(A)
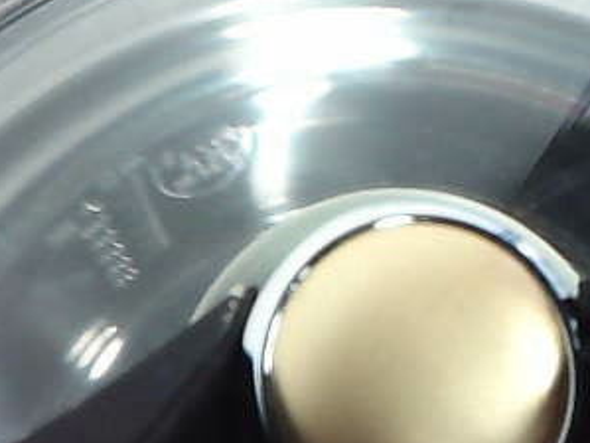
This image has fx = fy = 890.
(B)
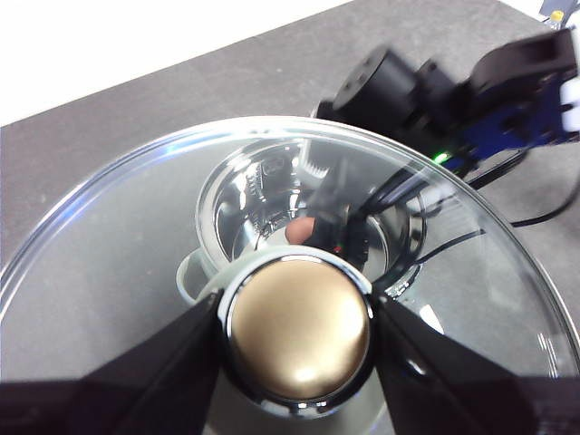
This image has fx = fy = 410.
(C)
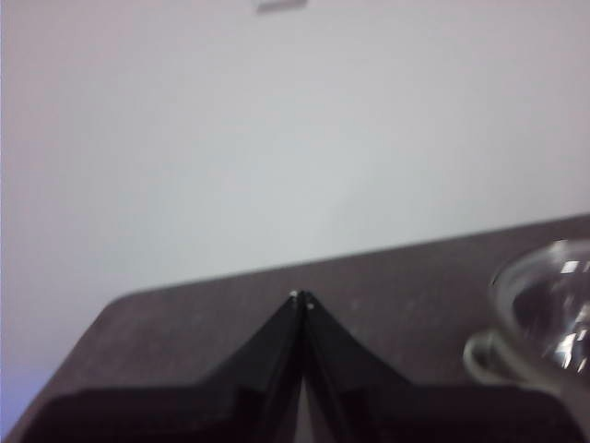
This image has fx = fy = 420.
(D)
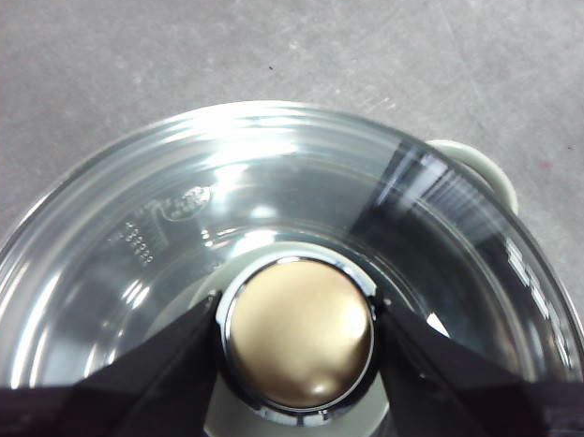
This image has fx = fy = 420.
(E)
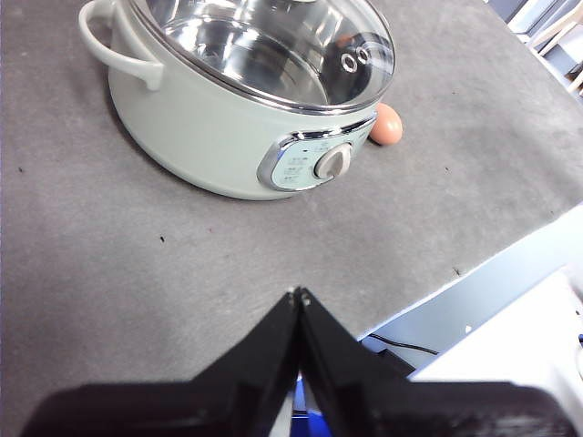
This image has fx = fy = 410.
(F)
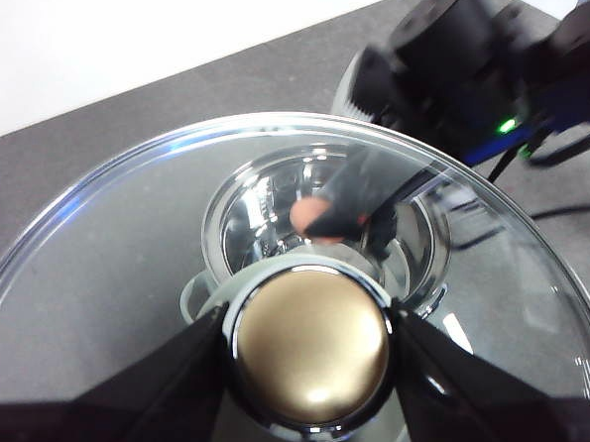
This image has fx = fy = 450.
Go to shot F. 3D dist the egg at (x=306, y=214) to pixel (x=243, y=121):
5 cm
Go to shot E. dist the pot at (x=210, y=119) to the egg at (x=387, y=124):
28 cm
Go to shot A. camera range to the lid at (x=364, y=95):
20 cm
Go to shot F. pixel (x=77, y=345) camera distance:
51 cm
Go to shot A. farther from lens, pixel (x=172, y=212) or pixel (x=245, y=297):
pixel (x=172, y=212)
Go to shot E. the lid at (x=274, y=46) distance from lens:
46 cm
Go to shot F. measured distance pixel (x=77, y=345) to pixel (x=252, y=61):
58 cm
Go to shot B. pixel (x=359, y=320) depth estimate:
11 cm
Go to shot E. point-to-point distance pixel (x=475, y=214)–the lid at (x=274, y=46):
33 cm
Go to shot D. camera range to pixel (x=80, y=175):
18 cm
